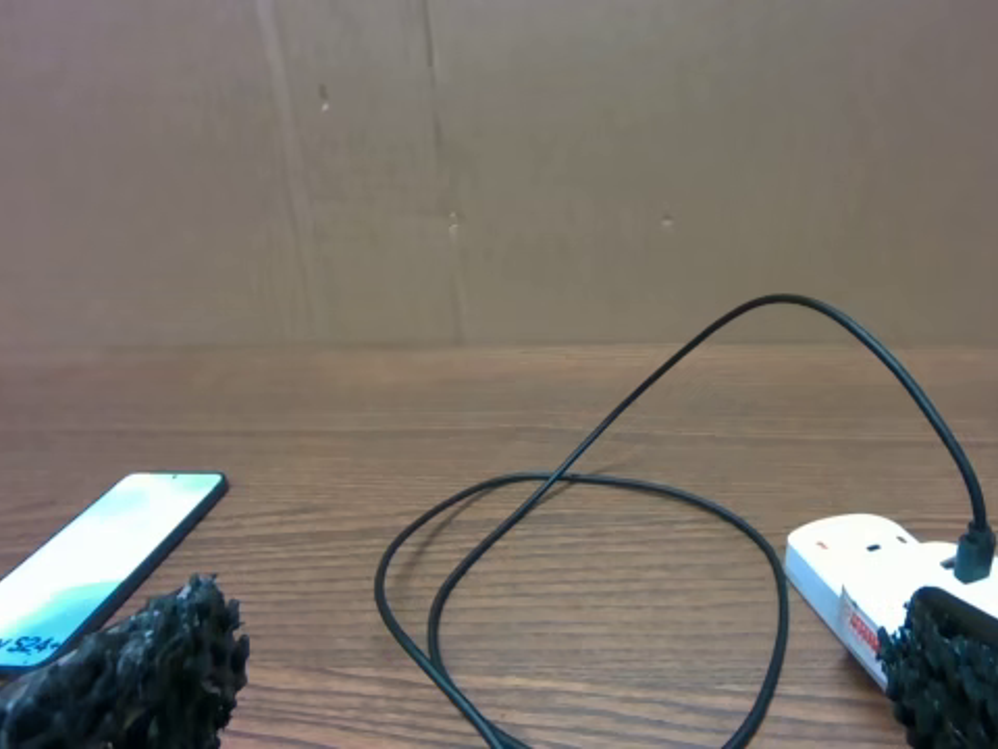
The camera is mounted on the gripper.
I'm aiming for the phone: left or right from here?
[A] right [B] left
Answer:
B
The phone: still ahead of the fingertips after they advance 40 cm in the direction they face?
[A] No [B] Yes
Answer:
A
